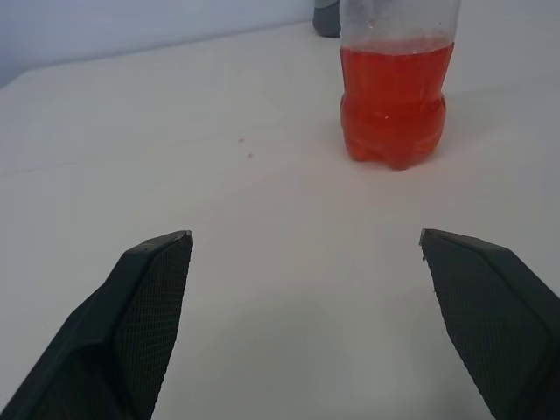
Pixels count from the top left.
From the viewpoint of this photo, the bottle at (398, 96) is 0.189 m away.
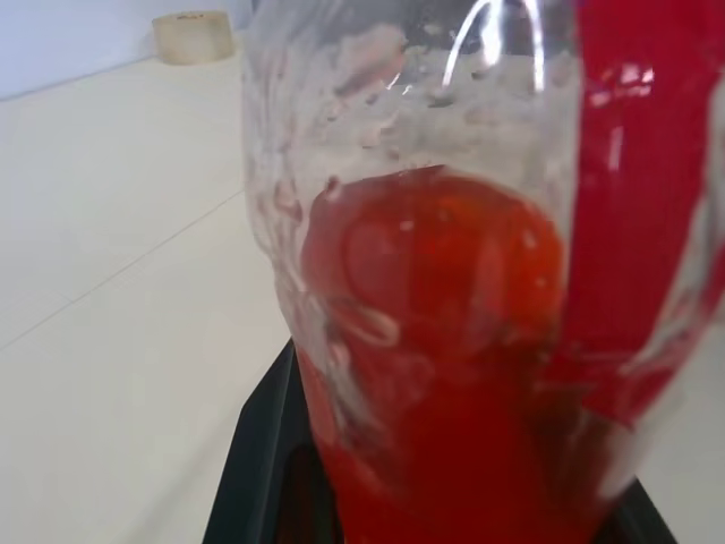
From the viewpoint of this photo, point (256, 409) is 0.070 m away.
